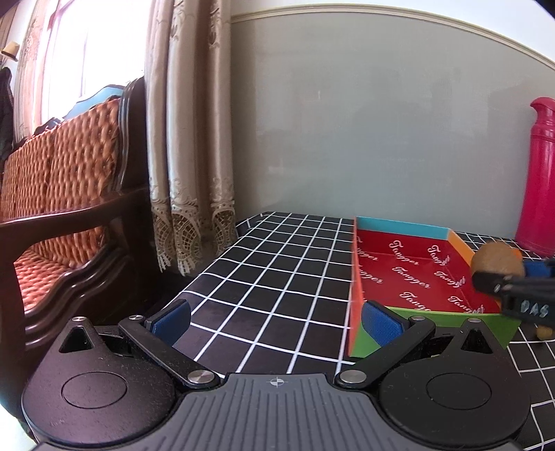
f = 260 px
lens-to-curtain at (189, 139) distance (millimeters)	525
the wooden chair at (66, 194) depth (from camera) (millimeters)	630
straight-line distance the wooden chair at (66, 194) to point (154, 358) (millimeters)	882
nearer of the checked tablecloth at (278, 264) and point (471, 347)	point (471, 347)
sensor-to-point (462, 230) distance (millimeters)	537
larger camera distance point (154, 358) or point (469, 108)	point (469, 108)
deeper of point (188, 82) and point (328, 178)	point (328, 178)
